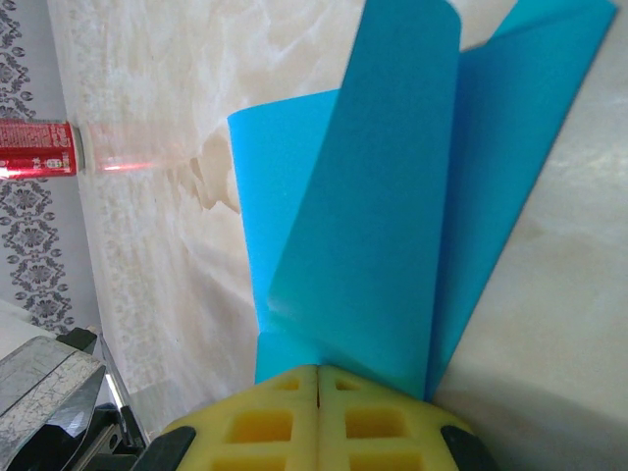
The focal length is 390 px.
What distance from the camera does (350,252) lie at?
7.5 cm

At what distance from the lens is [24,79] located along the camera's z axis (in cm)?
54.9

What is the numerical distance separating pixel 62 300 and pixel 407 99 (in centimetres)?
71.5

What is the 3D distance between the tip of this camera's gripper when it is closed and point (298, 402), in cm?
2.2

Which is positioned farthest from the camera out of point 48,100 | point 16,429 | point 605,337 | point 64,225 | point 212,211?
point 64,225

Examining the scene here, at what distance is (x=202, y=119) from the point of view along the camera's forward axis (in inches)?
5.58

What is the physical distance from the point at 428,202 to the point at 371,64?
0.024 metres

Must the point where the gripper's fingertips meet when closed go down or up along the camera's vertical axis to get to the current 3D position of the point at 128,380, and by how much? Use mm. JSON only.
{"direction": "down", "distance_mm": 133}

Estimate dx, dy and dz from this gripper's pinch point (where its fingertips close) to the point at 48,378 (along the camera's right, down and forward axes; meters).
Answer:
(-0.078, 0.005, 0.017)

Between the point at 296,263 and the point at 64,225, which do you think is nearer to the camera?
the point at 296,263

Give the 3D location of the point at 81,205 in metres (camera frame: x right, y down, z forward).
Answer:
(-0.338, -0.050, 0.557)

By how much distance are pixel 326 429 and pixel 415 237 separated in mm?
35

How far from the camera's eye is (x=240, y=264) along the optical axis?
135 millimetres

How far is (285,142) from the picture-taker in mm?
87

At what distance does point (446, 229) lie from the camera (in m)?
0.063

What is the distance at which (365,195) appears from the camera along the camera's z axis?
0.225 feet

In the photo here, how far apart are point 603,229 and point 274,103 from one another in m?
0.068

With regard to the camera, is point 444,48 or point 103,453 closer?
point 444,48

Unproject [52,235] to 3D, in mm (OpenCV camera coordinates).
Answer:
(-409, -7, 598)

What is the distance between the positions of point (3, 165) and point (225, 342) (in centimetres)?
40.0

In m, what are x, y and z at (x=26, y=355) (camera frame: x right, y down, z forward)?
(-0.085, 0.034, 0.113)

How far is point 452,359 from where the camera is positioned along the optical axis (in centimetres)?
6.8

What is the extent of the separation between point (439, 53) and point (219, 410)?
0.069 metres

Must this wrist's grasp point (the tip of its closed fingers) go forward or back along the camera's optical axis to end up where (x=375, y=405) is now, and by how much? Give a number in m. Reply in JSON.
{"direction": "back", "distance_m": 0.022}

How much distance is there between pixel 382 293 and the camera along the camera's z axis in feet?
0.238

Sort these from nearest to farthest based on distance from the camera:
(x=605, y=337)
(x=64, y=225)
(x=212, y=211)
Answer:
1. (x=605, y=337)
2. (x=212, y=211)
3. (x=64, y=225)

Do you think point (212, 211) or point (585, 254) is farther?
point (212, 211)
